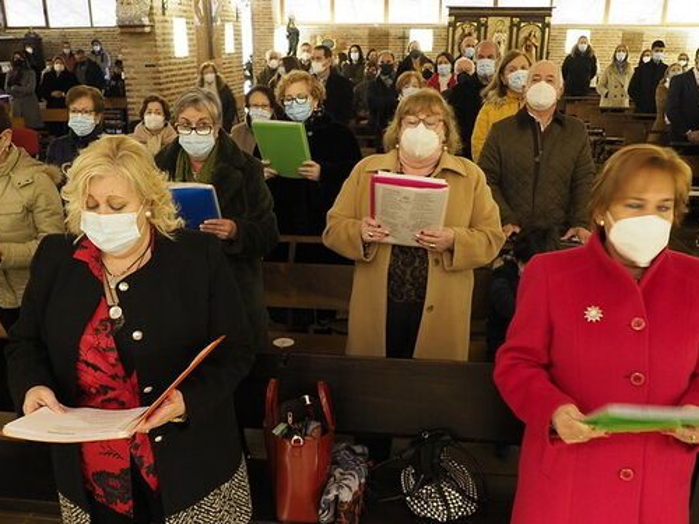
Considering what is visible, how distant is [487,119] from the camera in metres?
5.08

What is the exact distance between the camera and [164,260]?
1963 mm

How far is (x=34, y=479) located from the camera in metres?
3.00

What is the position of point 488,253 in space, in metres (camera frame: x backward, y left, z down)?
(-2.90, -0.57, -0.03)

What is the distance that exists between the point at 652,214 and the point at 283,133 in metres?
2.78

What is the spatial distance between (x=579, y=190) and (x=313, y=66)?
5.47 metres

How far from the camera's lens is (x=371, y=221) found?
2813 millimetres

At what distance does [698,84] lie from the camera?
9537mm

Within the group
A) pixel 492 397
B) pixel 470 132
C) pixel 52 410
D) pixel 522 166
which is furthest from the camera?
pixel 470 132

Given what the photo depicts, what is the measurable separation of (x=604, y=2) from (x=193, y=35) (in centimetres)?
1444

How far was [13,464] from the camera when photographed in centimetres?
309

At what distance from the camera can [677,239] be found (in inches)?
307

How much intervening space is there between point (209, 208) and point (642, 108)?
39.2 feet

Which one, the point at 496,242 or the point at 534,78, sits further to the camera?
the point at 534,78

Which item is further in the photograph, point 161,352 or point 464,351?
point 464,351

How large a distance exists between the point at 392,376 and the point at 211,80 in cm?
628

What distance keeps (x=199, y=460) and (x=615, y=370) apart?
115 cm

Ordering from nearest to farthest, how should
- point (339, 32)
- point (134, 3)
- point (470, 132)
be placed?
point (470, 132), point (134, 3), point (339, 32)

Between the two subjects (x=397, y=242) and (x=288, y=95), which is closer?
(x=397, y=242)

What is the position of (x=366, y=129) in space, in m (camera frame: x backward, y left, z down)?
(-10.45, -0.26, -1.96)

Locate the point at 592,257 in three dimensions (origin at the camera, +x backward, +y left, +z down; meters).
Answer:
(-1.88, -0.64, -0.01)

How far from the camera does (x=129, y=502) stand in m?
1.98

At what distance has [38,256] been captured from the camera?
197 centimetres
